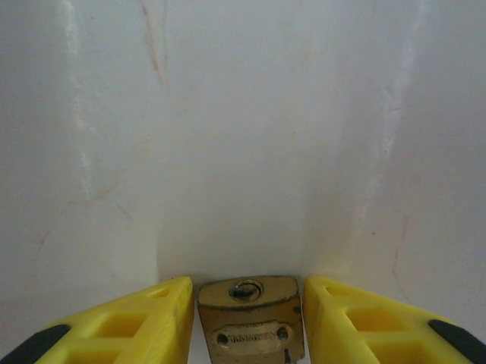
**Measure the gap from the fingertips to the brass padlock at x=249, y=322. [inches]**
0.5

